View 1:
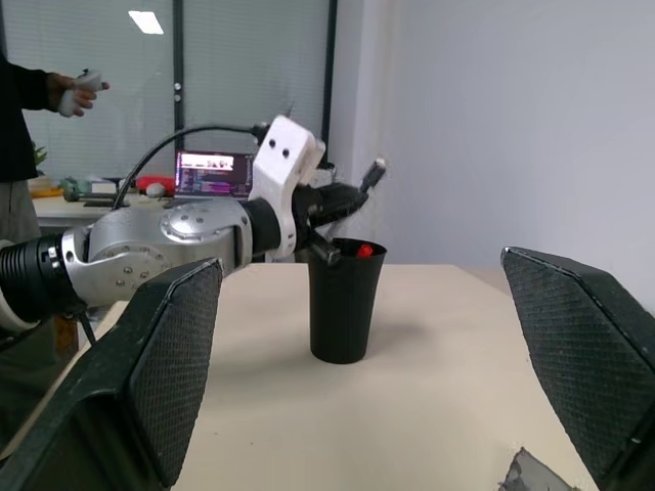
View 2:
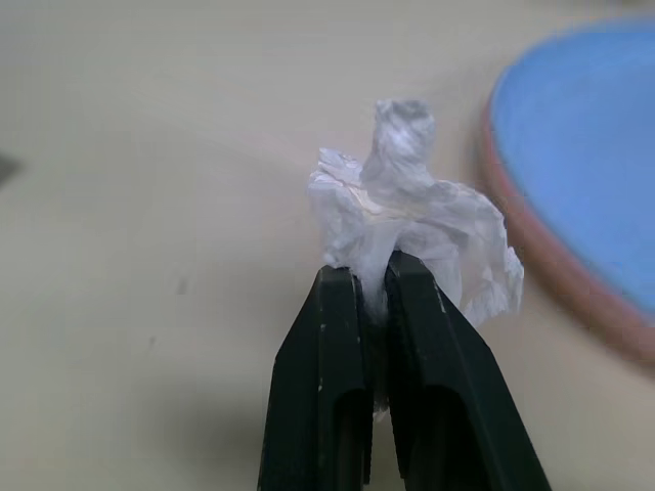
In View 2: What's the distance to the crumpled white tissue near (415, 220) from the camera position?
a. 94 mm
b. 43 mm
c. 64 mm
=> a
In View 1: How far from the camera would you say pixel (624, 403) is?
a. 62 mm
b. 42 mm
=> a
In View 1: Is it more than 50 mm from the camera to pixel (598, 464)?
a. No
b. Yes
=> b
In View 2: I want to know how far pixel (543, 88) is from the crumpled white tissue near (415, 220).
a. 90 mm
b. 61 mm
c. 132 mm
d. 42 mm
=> c
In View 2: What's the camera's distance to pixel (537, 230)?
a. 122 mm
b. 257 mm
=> a
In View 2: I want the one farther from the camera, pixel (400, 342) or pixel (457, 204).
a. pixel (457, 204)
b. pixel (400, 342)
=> a
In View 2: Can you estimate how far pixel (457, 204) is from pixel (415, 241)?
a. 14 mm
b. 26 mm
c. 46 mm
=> a
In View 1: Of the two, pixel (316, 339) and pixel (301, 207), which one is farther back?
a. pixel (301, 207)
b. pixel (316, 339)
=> b
